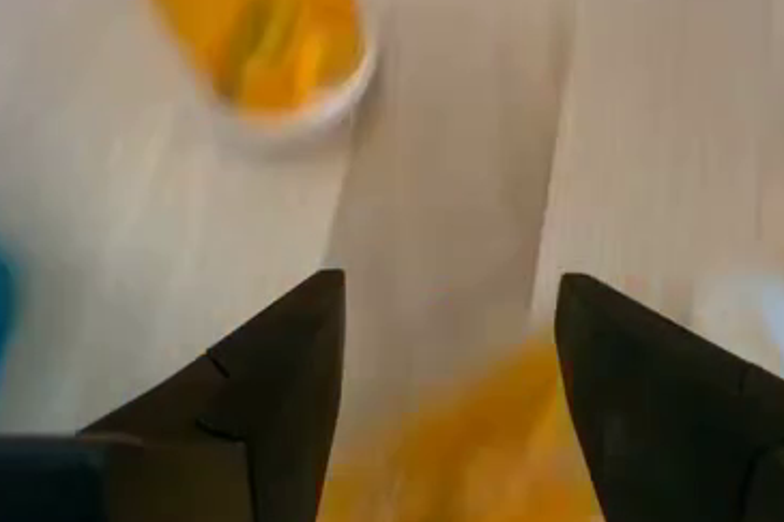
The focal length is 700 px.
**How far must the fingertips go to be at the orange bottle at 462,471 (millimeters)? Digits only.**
49

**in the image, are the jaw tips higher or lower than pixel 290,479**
higher

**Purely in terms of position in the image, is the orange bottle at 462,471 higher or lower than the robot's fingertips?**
lower

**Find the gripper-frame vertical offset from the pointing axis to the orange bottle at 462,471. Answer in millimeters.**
46 down

